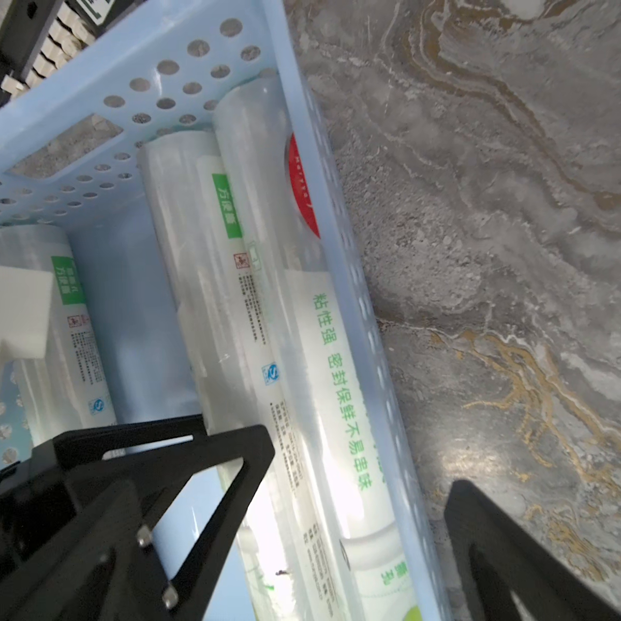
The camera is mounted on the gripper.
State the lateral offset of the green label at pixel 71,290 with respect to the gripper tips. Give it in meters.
left by 0.157 meters
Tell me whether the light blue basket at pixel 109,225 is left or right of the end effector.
left
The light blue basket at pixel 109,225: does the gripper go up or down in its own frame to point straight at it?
up
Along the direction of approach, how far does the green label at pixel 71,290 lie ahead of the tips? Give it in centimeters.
approx. 15.4 centimeters
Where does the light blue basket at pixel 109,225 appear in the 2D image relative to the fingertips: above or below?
above
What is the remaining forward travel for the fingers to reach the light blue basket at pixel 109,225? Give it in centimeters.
approx. 17.7 centimeters
